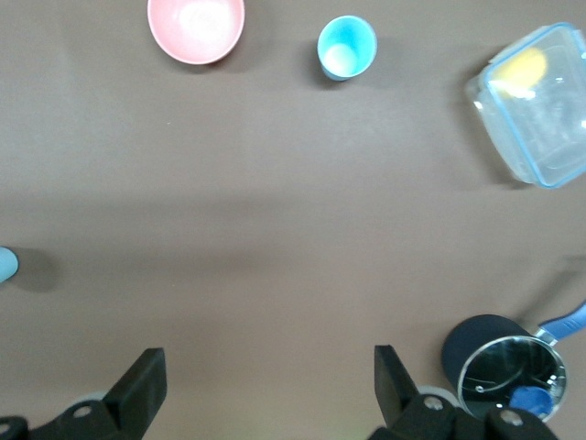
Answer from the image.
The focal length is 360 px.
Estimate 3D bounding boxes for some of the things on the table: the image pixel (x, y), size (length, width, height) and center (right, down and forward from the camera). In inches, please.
- light blue cup: [347, 45], [3.0, 2.9, 2.6], [3.0, -9.7, 20.2] in

